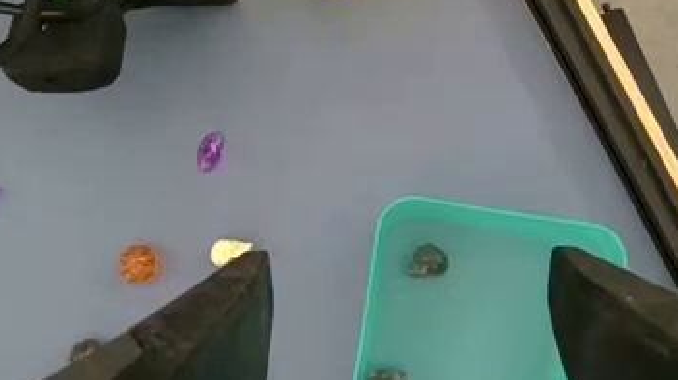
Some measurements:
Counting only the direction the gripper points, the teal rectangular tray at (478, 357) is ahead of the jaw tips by 22 cm.
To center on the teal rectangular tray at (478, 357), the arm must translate right.
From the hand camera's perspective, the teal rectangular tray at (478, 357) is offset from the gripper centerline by 17 cm down.
